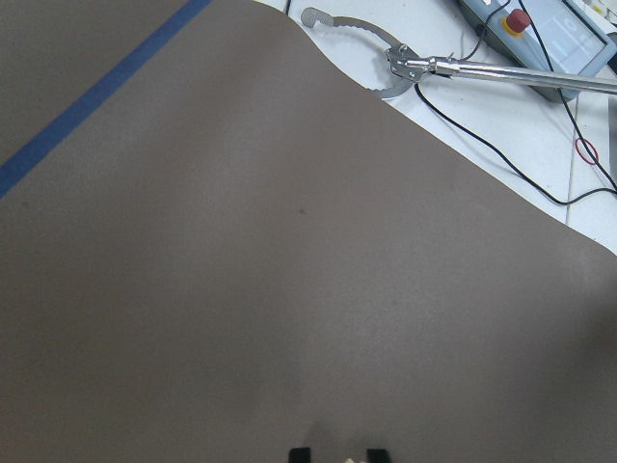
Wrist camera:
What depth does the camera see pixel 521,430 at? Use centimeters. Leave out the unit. 24.7
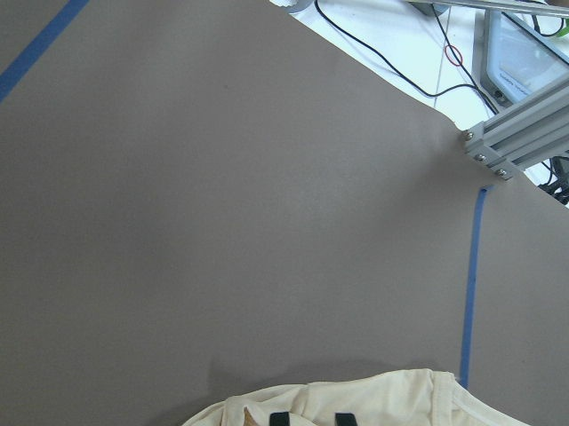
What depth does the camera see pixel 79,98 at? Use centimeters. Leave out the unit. 27.5
